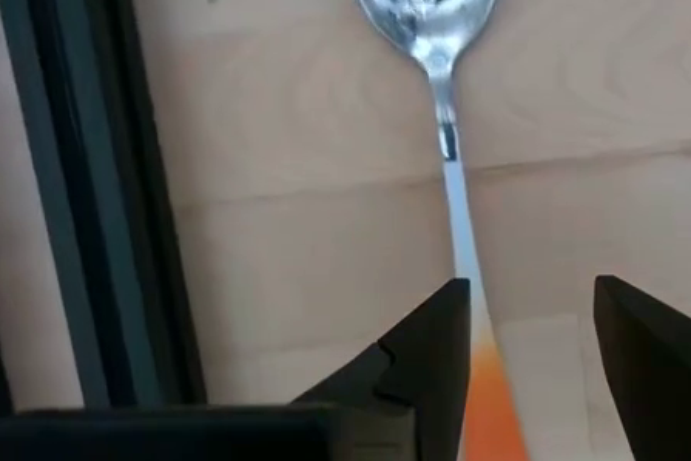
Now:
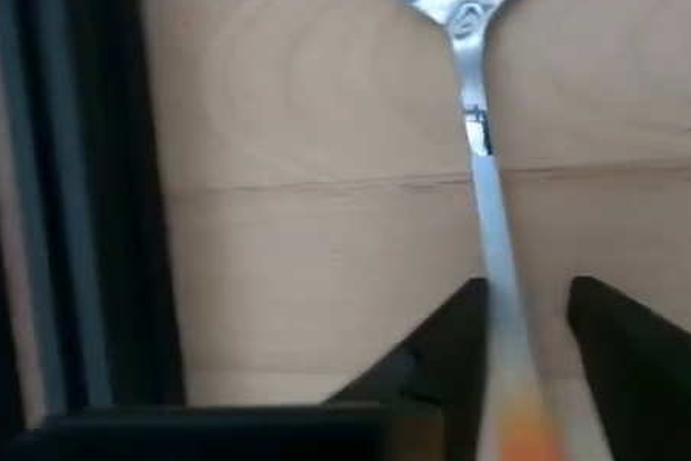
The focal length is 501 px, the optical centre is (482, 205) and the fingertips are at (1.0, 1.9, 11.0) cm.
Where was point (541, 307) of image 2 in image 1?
[497, 278]
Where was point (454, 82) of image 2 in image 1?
[429, 105]
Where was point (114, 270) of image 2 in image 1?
[149, 281]
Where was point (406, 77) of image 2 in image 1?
[391, 102]
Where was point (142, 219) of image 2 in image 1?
[162, 234]
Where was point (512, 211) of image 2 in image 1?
[474, 204]
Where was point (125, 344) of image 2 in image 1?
[162, 344]
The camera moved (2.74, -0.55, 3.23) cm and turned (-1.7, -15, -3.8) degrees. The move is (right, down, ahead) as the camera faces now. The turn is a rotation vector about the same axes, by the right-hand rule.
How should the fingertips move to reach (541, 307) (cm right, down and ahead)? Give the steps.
Same point in image 1: (497, 278)
Lens distortion: small
Corrected for the turn = (497, 278) rotated by (1.7, 15, 3.8) degrees = (627, 271)
Disparity in x = 627 − 541 = 86 px
Pixels from centre = 627 − 482 = 145 px
Depth = (focal length × move right − pixels from centre × move ahead) ÷ disparity = (501 × 2.74 − 145 × 3.23) ÷ 86 = (1372.74 − 468.35) ÷ 86 = 904.39 ÷ 86 = 10.5 cm
Right of the camera = (x − centre x) × depth ÷ focal length = (541 − 482) × 10.5 ÷ 501 = 1.2 cm
Down from the camera = (y − centre y) × depth ÷ focal length = (307 − 205) × 10.5 ÷ 501 = 2.1 cm
From the fingertips = (right, down, depth) − fingertips = (1.2, 2.1, 10.5) − (1.0, 1.9, 11.0) = (0.2, 0.2, -0.5) cm
Between the fingers? yes
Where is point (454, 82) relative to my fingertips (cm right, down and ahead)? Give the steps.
Same point in image 1: (429, 105)
Lens distortion: small
Corrected for the turn = (429, 105) rotated by (1.7, 15, 3.8) degrees = (568, 90)
Disparity in x = 568 − 454 = 114 px
Pixels from centre = 568 − 482 = 86 px
Depth = (focal length × move right − pixels from centre × move ahead) ÷ disparity = (501 × 2.74 − 86 × 3.23) ÷ 114 = (1372.74 − 277.78) ÷ 114 = 1094.96 ÷ 114 = 9.6 cm
Right of the camera = (x − centre x) × depth ÷ focal length = (454 − 482) × 9.6 ÷ 501 = -0.5 cm
Down from the camera = (y − centre y) × depth ÷ focal length = (82 − 205) × 9.6 ÷ 501 = -2.4 cm
From the fingertips = (right, down, depth) − fingertips = (-0.5, -2.4, 9.6) − (1.0, 1.9, 11.0) = (-1.5, -4.3, -1.4) cm
Between the fingers? no
